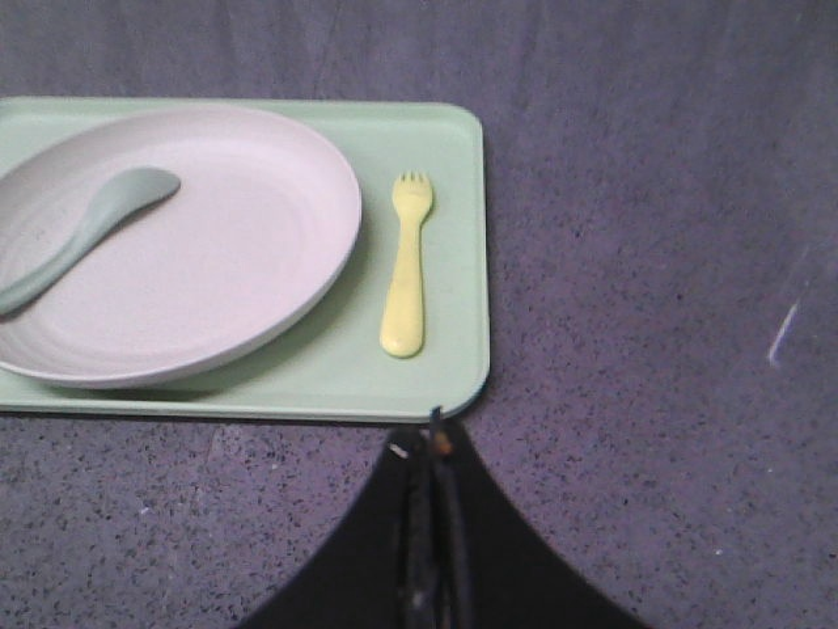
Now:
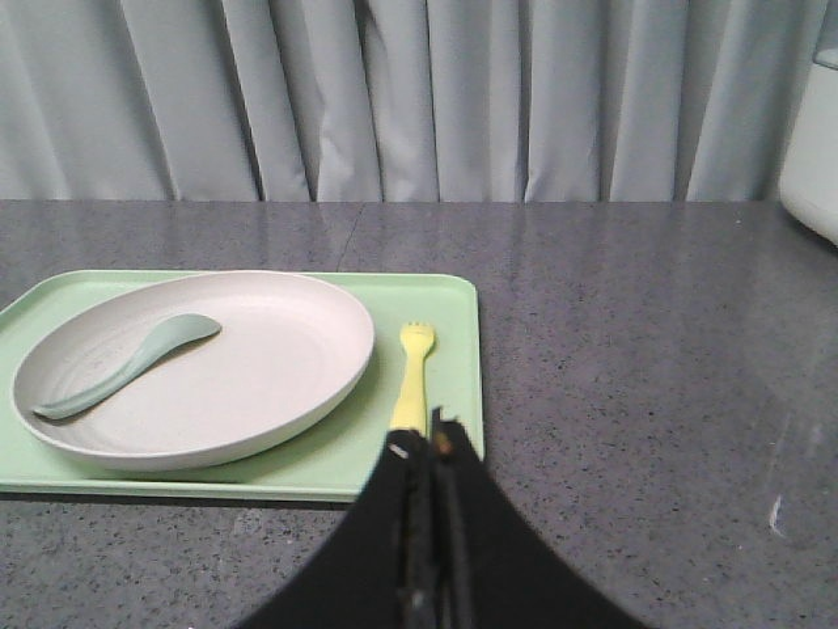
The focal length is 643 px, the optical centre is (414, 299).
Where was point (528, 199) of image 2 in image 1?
out of view
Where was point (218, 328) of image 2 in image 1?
[176, 184]
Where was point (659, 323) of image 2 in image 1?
[695, 169]
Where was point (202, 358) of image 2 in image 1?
[161, 225]
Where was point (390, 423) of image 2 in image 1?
[383, 319]
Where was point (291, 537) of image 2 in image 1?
[276, 461]
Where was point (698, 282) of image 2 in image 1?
[745, 110]
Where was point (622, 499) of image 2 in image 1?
[642, 411]
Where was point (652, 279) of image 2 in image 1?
[691, 106]
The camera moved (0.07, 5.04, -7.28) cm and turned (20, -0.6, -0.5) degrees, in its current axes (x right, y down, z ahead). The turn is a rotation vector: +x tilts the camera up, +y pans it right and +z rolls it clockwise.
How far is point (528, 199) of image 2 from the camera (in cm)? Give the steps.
Same point in image 1: out of view, so can't triangulate
Estimated depth ~ 78.8 cm
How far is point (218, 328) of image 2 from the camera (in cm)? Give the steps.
Same point in image 1: (176, 184)
Lens distortion: small
With the camera's turn undone = (176, 184) rotated by (-20, 0.6, 0.5) degrees = (184, 409)
Parallax in y = 409 - 328 = 81 px
Pixels from centre = 409 - 299 = 110 px
Depth = (focal length * move down - pixels from centre * move ahead) / parallax = (643 * 5.04 - 110 * (-7.28)) / 81 = (3240.72 - (-800.8)) / 81 = 4041.52 / 81 = 49.9 cm
